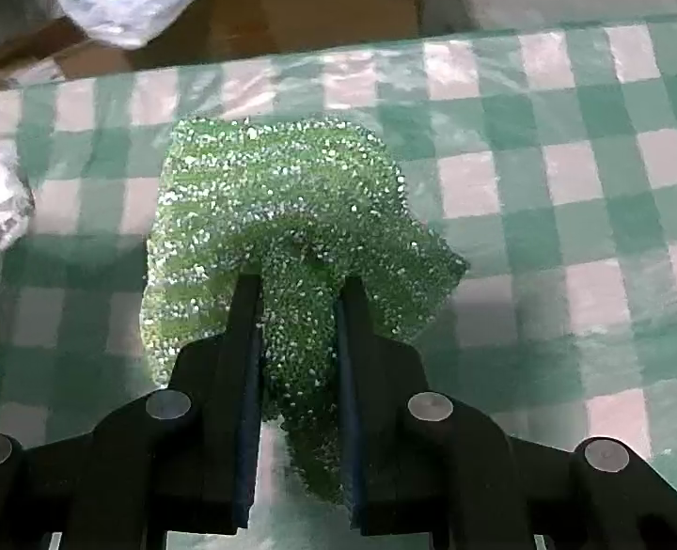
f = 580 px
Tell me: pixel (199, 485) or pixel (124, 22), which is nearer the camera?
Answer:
Pixel (199, 485).
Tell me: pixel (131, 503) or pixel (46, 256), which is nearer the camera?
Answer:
Pixel (131, 503).
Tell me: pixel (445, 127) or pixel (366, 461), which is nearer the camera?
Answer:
Pixel (366, 461).
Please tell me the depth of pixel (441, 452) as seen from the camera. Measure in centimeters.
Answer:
I'd estimate 7.3 cm.
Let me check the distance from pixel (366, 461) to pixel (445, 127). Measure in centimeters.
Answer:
Roughly 26.8 cm.
